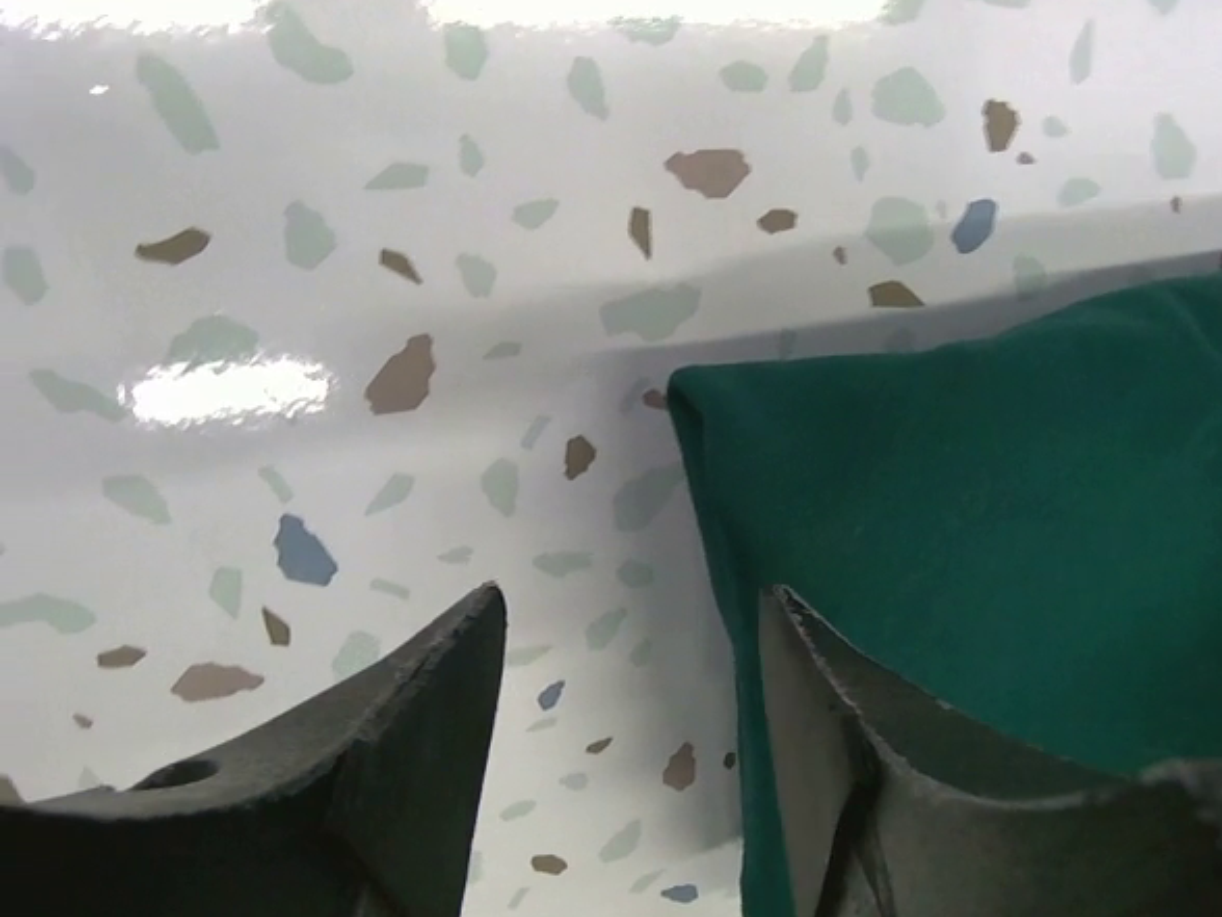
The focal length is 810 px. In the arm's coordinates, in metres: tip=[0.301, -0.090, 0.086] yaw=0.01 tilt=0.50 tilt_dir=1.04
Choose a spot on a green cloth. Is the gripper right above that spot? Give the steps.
Green cloth: pixel (1060, 518)
Going straight down, the gripper lands at: (566, 444)
Offset right in the image ≈ 0.116 m
Offset up in the image ≈ -0.012 m
Image right, in the arm's axes = (cos(yaw), sin(yaw)) = (cos(0.01), sin(0.01)) = (1.000, 0.010)
Image up, in the arm's axes = (-sin(yaw), cos(yaw)) = (-0.010, 1.000)
Move = offset right * image right + offset up * image up = 0.116 * (1.000, 0.010) + (-0.012) * (-0.010, 1.000) = (0.116, -0.011) m
New position = tip + move = (0.301, -0.090) + (0.116, -0.011) = (0.417, -0.101) m
Length of the move = sqrt(0.116^2 + (-0.011)^2) = 0.117 m
Lined up (within 0.02 m)? 0.117 >= 0.02, so no
